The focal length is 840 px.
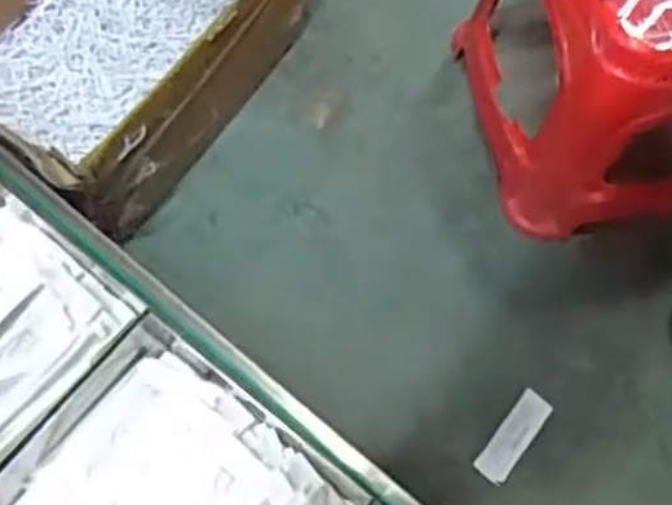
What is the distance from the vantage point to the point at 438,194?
918 mm

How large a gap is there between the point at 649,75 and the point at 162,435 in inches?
18.63

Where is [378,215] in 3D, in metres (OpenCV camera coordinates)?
(0.046, -0.042, 0.903)

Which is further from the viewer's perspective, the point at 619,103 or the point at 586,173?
the point at 586,173

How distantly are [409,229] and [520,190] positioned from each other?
0.408ft

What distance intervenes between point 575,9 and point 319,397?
17.12 inches

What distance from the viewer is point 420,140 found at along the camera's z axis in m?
0.94

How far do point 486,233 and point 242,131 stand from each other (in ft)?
0.95

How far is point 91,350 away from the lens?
0.47m

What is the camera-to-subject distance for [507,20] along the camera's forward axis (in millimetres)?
980

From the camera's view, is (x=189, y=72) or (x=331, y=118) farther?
(x=331, y=118)

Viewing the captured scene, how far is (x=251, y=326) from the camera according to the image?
2.736 feet

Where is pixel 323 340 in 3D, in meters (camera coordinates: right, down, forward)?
(-0.011, 0.083, 0.838)

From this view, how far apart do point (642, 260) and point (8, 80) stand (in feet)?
2.32

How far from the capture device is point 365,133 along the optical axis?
94.2 cm

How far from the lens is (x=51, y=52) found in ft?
3.00

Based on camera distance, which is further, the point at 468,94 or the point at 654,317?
the point at 468,94

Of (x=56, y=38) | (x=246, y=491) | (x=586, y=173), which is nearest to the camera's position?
(x=246, y=491)

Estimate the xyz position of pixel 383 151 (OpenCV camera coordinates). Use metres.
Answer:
(0.054, -0.115, 0.935)

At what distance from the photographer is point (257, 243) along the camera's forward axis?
2.863ft

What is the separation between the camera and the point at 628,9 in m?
0.68

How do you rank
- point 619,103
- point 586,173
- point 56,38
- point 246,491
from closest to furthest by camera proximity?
point 246,491 → point 619,103 → point 586,173 → point 56,38

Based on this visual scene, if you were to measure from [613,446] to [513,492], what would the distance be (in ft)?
0.36
